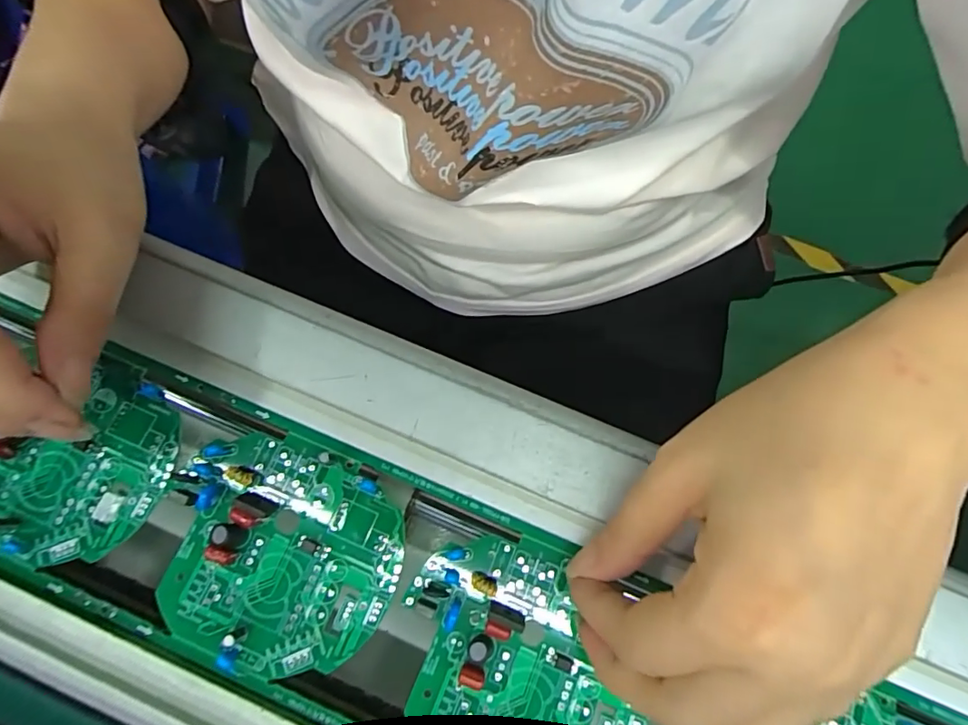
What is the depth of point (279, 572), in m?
0.198
